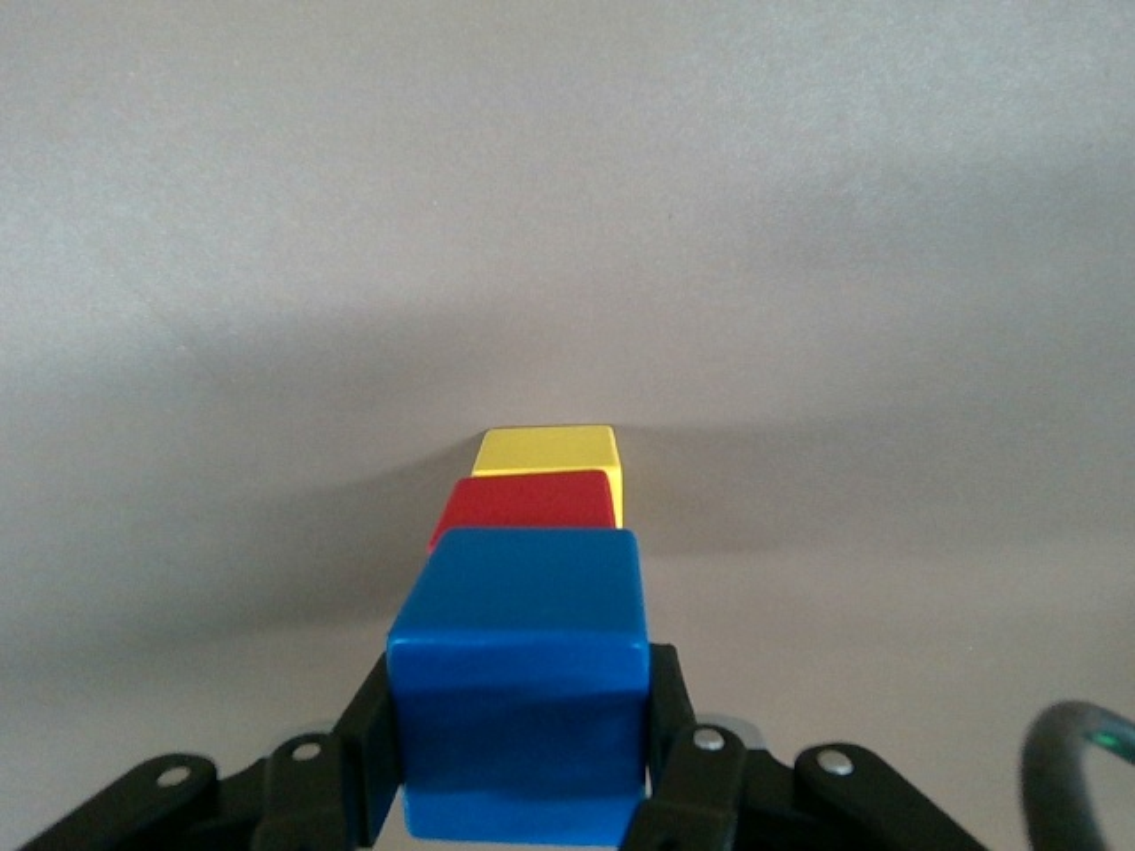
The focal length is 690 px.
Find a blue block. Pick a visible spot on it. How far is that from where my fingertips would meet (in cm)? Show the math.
Where the fingertips would meet: pixel (526, 678), depth: about 16.4 cm
Blue block: pixel (518, 681), depth: about 13.1 cm
Ahead = object depth - fingertip depth = 13.1 - 16.4 = -3.3 cm
Right of the fingertips: about 0.1 cm
Down from the fingertips: about -1.1 cm
Total distance = sqrt(ahead^2 + right^2 + down^2) = sqrt((-3.3)^2 + 0.1^2 + (-1.1)^2) = 3.5 cm
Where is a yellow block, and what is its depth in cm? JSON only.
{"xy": [552, 452], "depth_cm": 23.9}
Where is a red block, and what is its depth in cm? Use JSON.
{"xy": [529, 502], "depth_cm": 19.8}
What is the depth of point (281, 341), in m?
0.257
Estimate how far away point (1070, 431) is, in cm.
27.0
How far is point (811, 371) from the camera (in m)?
0.262
